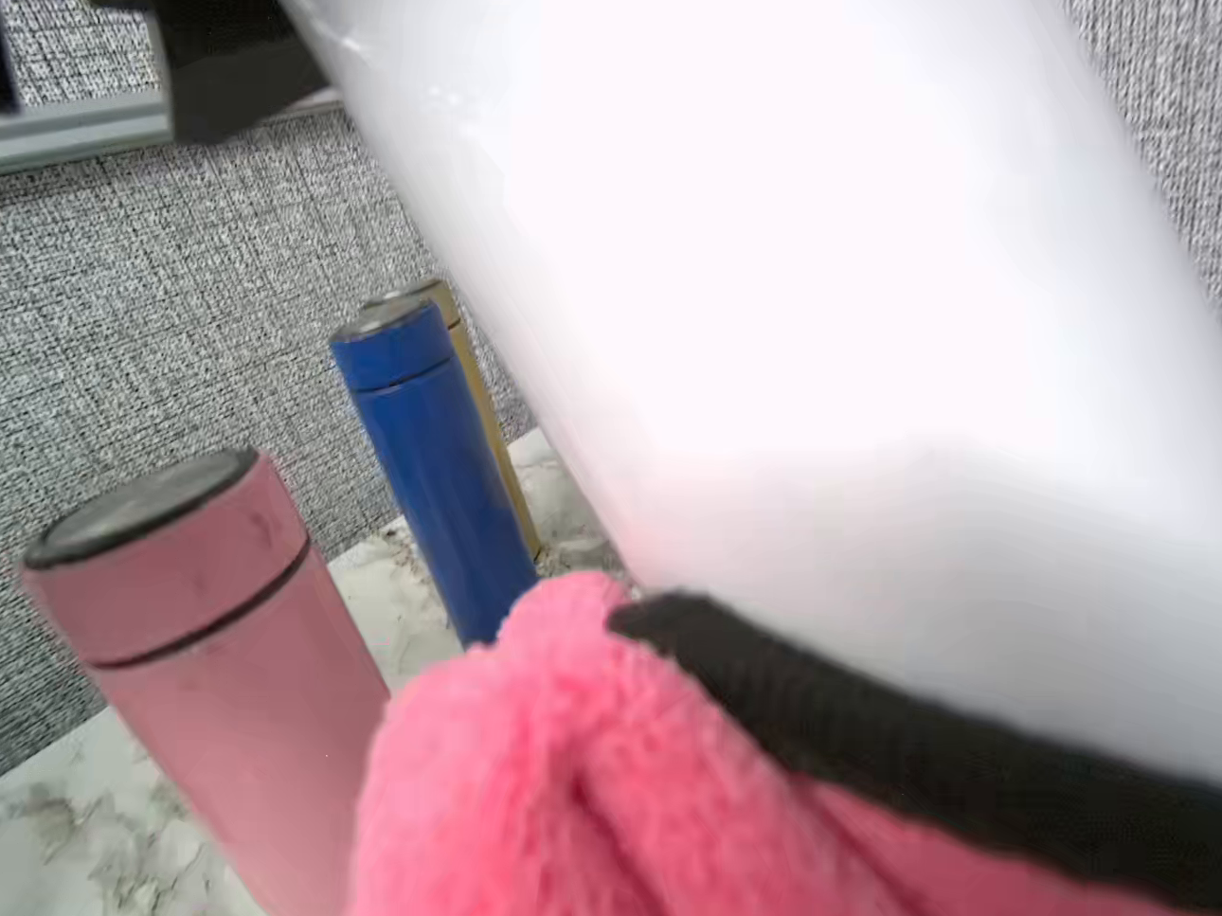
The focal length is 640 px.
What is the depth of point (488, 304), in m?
0.073
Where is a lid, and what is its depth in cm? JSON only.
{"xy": [387, 346], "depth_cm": 33.1}
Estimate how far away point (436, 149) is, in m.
0.067
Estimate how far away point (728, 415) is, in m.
0.061
